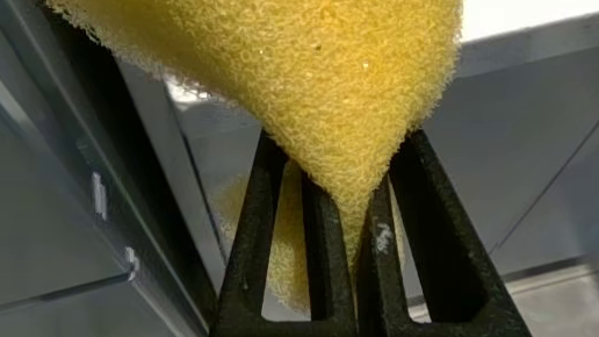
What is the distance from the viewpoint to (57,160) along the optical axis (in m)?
0.350

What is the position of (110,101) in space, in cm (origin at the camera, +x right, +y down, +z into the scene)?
(-10.2, -3.7, 40.5)

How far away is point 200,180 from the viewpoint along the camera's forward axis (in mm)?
479

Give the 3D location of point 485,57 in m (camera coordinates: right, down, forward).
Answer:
(0.100, -0.060, 0.407)

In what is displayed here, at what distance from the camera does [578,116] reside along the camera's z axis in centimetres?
56.6

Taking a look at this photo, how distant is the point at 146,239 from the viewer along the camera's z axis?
1.632 ft

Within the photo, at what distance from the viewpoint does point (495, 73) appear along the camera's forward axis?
18.24 inches

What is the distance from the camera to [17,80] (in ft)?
1.010

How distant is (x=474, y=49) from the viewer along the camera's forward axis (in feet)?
1.300

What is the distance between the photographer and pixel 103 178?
401 mm

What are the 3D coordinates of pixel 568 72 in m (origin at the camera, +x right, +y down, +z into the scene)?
(0.172, -0.062, 0.485)

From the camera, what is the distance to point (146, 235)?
0.496 m
